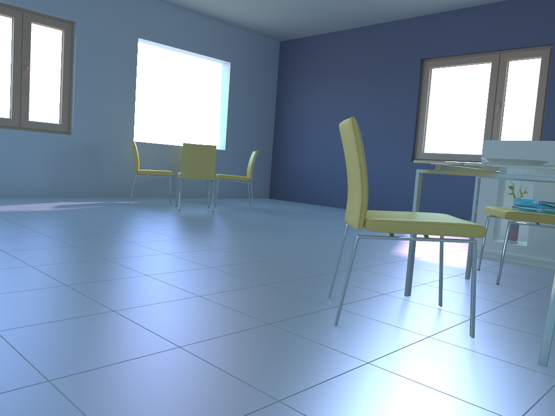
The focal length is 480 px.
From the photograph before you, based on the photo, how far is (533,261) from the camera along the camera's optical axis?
3032mm

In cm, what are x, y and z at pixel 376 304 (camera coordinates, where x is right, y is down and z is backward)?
(40, 39, -193)

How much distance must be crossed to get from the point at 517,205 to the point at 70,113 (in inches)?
188

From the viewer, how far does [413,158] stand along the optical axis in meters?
6.08

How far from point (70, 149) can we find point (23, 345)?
4630 millimetres

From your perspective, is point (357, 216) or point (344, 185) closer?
point (357, 216)

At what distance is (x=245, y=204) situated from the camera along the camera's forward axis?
6330mm

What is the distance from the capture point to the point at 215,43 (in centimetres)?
673

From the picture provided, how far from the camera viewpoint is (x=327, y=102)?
6.96m

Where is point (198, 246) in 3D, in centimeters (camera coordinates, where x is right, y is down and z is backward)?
(-49, 24, -294)

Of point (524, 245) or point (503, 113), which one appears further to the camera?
point (503, 113)

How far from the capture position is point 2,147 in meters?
4.97

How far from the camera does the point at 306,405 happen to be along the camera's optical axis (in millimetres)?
1063

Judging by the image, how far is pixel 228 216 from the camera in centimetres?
471

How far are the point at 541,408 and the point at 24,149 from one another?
5.30 metres

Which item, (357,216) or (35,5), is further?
(35,5)

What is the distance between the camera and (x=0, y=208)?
4.08 m

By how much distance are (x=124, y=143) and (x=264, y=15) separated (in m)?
2.49

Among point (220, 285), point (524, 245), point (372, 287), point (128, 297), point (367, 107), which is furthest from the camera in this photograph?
point (367, 107)

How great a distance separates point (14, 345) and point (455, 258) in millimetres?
2697

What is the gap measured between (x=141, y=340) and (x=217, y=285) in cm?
68

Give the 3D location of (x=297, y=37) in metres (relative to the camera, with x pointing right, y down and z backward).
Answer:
(0.31, -2.59, -7.28)

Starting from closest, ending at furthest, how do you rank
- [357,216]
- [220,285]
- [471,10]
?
[357,216] → [220,285] → [471,10]
